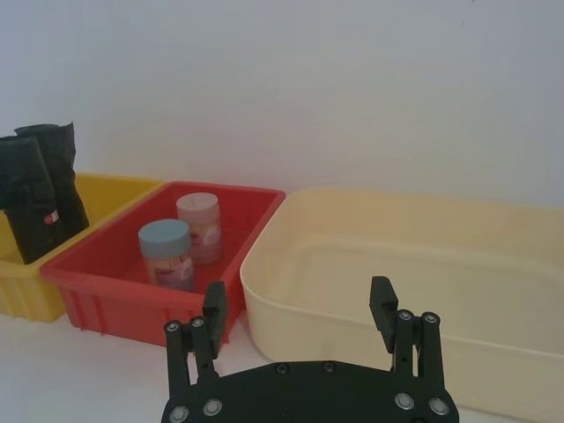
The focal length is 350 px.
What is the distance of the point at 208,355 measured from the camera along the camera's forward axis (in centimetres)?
13.4

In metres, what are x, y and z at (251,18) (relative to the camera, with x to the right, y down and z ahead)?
(-0.044, -0.263, 0.469)

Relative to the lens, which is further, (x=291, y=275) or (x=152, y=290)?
(x=291, y=275)

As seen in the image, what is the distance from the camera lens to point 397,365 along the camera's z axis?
0.13 metres

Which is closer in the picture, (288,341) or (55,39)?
(288,341)

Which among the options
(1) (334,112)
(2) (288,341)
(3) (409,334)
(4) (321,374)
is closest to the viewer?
(4) (321,374)

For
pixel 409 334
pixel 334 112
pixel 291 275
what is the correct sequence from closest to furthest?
pixel 409 334, pixel 291 275, pixel 334 112

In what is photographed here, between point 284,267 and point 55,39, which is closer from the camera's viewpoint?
point 284,267

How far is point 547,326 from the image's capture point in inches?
13.57

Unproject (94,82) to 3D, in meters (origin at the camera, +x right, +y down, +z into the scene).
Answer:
(-0.307, -0.210, 0.558)

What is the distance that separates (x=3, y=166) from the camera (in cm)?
33.6

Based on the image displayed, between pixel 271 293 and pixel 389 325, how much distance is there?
0.26m

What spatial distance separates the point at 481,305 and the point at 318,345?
0.22 meters

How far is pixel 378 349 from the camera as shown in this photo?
245 millimetres

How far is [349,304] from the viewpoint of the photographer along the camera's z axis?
0.38 m

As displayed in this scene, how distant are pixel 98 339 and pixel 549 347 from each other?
1.401ft

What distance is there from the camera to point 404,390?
0.10m

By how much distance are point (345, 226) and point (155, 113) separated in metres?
0.35

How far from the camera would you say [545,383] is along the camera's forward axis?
0.23 metres

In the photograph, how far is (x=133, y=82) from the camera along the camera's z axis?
0.54m

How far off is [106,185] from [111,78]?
0.566 feet

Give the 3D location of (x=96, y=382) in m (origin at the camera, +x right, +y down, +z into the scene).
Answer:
(-0.159, 0.145, 0.292)

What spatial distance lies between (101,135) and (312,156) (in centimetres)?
36.7
